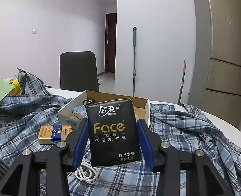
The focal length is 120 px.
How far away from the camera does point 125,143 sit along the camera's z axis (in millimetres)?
110

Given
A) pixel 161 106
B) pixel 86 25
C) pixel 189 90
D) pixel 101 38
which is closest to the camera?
pixel 161 106

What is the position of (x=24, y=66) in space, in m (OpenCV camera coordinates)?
(-1.427, -0.445, 1.378)

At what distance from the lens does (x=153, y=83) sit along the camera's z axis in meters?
1.437

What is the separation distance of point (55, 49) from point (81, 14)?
1.250 meters

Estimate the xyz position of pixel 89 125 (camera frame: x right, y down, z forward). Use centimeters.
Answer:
(-3.0, 2.7, 11.4)

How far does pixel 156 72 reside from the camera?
1.378 meters

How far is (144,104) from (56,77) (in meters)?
2.219

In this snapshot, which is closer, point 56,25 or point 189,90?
point 189,90

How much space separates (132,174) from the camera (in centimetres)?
20.0

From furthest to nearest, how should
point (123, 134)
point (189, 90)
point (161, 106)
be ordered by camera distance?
point (189, 90)
point (161, 106)
point (123, 134)

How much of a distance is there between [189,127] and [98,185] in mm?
273

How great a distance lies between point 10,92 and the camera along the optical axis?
28.2cm

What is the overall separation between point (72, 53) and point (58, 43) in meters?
1.380

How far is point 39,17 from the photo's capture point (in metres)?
1.343

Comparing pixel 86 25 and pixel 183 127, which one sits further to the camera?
pixel 86 25

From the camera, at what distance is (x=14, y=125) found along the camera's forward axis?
9.35 inches

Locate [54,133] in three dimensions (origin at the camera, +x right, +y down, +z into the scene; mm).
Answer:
(-157, 88, 255)

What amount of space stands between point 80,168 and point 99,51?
155.64 inches

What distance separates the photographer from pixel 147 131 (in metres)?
0.101

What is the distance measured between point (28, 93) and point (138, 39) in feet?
4.206

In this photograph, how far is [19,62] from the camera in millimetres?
1259
